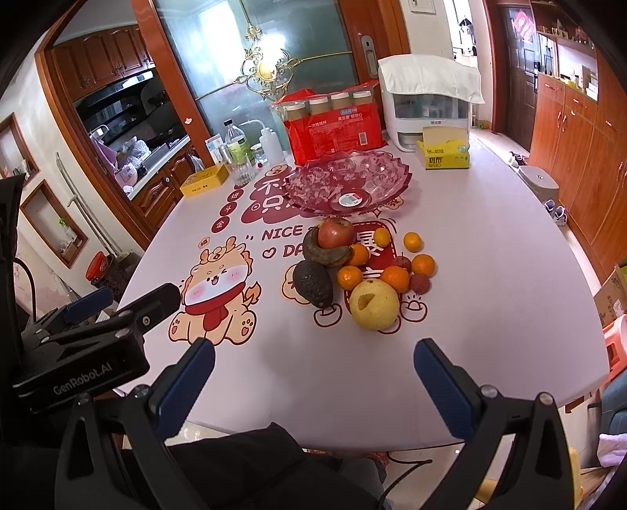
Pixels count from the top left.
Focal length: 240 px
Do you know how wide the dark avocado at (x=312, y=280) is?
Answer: Roughly 56 mm.
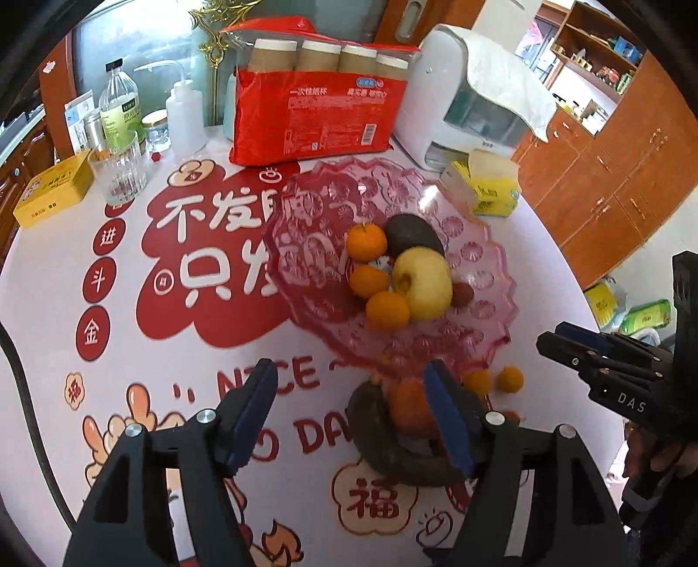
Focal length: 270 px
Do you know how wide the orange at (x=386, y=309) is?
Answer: Roughly 40 mm.
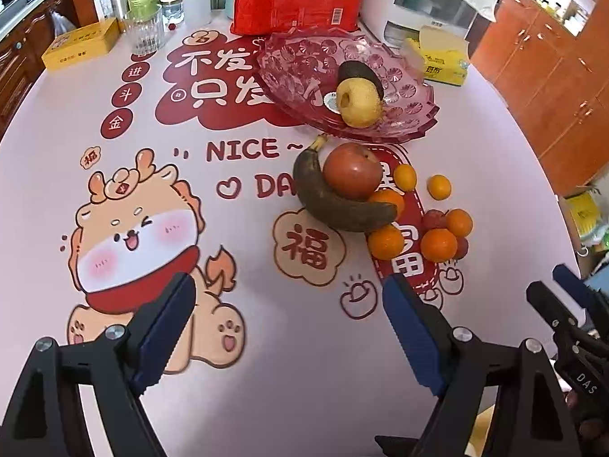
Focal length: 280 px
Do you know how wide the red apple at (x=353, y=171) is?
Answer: Roughly 65 mm.
